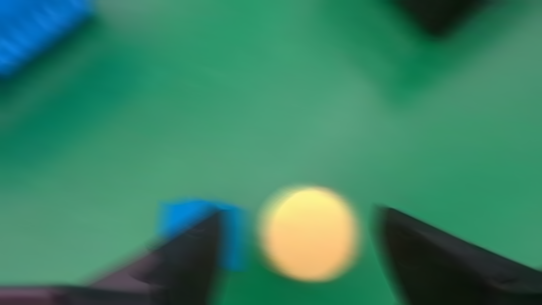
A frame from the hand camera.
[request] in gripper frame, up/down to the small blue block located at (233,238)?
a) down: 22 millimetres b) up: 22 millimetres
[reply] a)
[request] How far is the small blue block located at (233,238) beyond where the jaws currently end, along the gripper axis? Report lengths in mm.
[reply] 24 millimetres
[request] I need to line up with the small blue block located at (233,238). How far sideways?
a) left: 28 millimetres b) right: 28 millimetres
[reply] a)
